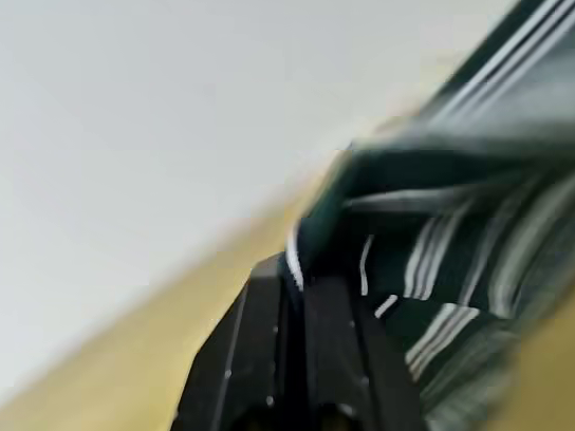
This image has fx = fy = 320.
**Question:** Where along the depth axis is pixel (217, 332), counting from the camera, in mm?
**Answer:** The depth is 63 mm.

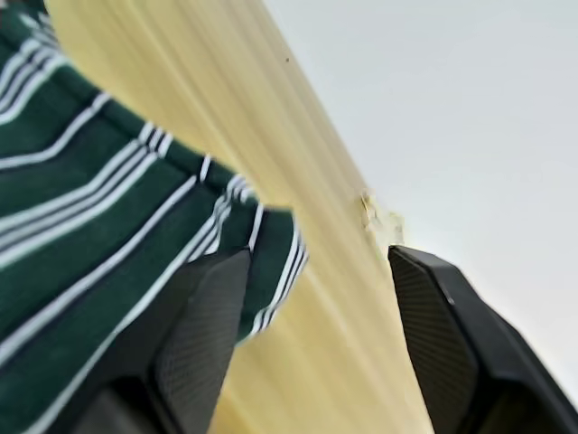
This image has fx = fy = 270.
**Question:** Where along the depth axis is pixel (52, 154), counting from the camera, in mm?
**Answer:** The depth is 144 mm.

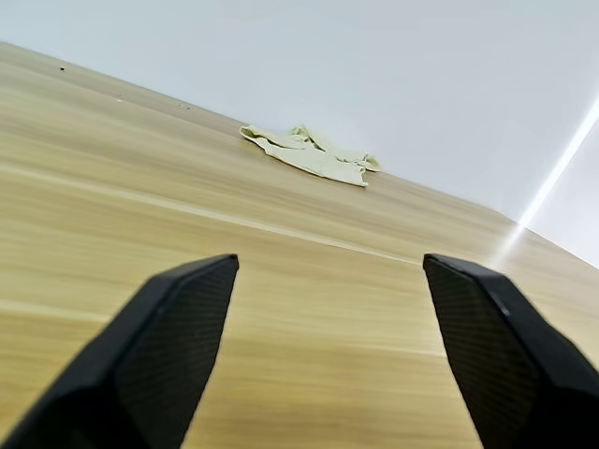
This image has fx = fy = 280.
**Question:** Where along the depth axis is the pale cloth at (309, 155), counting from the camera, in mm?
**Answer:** The depth is 552 mm.

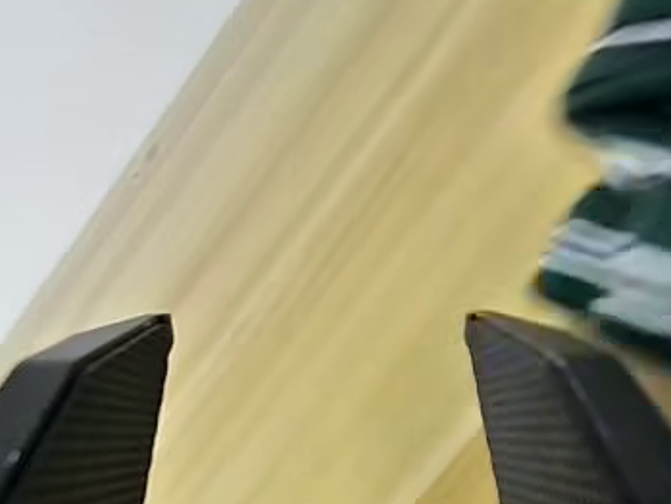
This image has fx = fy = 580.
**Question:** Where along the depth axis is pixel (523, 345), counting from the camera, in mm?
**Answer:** The depth is 79 mm.

